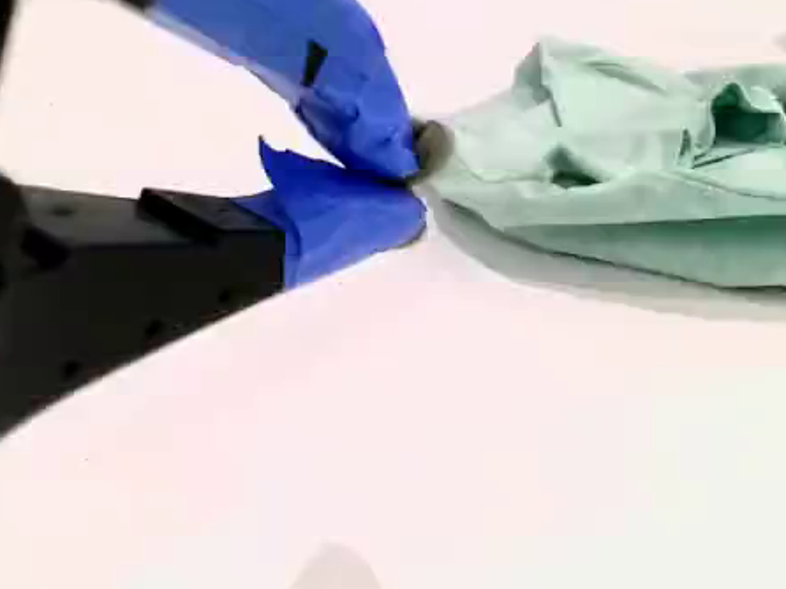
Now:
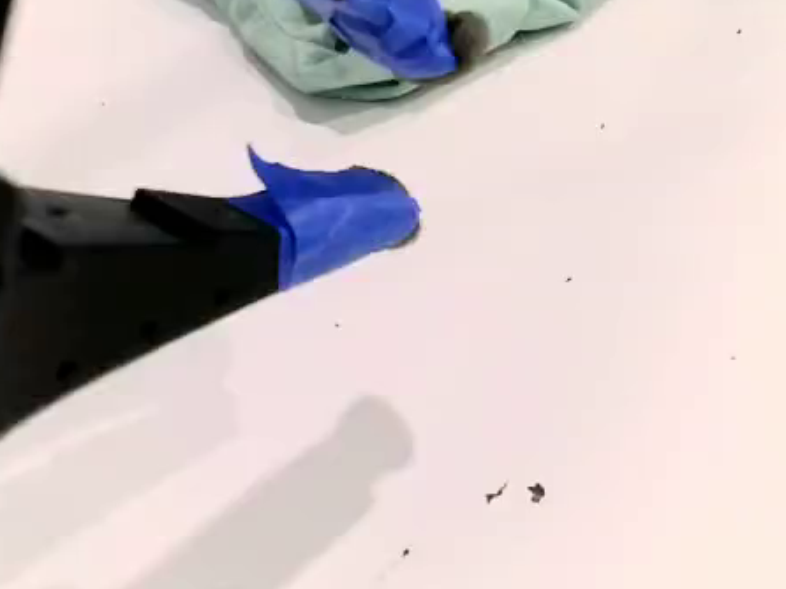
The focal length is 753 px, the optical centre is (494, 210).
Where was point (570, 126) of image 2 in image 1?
out of view
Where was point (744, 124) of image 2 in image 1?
out of view
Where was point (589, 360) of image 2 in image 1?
out of view
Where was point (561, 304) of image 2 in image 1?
out of view
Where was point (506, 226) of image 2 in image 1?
out of view
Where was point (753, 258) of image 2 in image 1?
out of view
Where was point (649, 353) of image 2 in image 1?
out of view
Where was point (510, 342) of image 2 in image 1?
out of view
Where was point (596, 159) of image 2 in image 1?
out of view
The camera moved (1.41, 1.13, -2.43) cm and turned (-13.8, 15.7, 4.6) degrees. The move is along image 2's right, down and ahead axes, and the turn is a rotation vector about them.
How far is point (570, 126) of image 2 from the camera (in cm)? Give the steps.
In image 1: out of view, so can't triangulate
Depth by eye ≈ 23.1 cm
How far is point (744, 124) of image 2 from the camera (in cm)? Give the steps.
In image 1: out of view, so can't triangulate
Depth by eye ≈ 23.3 cm
